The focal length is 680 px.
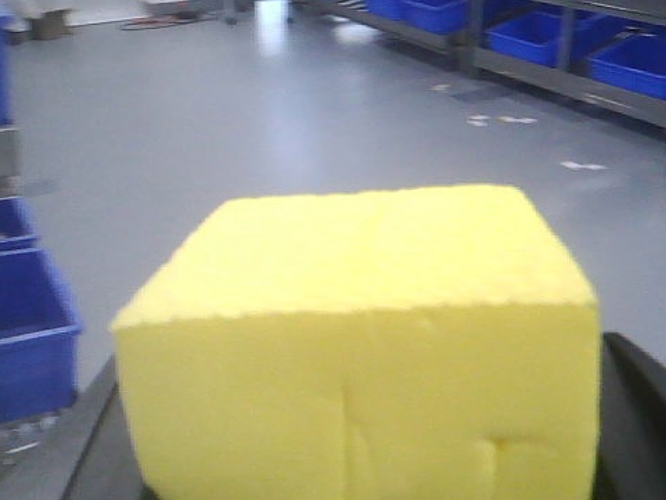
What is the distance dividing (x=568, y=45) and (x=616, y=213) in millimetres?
1082

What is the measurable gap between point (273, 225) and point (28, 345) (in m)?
1.291

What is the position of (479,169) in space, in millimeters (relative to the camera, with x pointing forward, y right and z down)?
(2437, 526, -288)

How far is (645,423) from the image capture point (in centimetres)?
9.0

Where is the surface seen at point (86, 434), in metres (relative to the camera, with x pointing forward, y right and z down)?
(0.093, -0.031, 0.023)

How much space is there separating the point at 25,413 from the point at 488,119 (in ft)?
6.927

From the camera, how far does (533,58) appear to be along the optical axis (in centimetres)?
305.0

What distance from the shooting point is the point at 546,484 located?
0.081 metres

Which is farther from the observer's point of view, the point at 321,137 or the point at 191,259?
the point at 321,137

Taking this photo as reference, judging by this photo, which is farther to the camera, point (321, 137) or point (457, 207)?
point (321, 137)

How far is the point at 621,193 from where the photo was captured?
222.0 cm

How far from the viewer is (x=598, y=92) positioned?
2.787 meters

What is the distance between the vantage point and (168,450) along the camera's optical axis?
82mm

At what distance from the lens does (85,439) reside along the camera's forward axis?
0.300 ft

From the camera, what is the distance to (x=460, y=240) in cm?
8.6

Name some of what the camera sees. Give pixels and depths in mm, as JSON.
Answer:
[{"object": "yellow foam block", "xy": [359, 359], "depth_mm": 75}]

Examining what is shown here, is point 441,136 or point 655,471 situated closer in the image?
point 655,471
